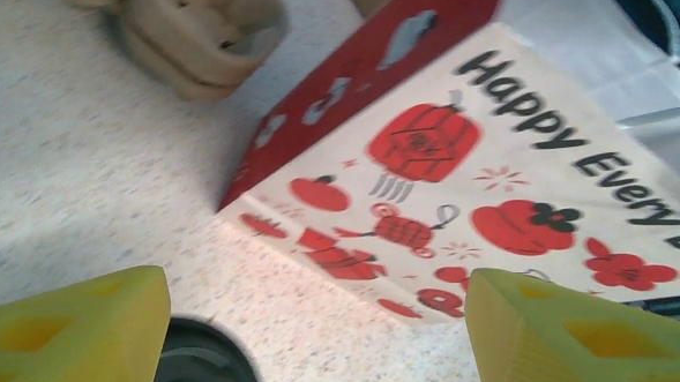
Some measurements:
Query: how far are the fingertips from the bag near x=434, y=155?
Result: The gap between the jaw tips and the bag near x=434, y=155 is about 144 millimetres.
Query: Gripper-to-black lid near x=203, y=367 alignment offset, please.
Result: The gripper is lined up with the black lid near x=203, y=367 once it moves 47 millimetres to the left and 102 millimetres down.
Query: how much further forward from the gripper tips to the black lid near x=203, y=367
Result: In the pointing direction, the distance still to close between the jaws and the black lid near x=203, y=367 is 52 millimetres.
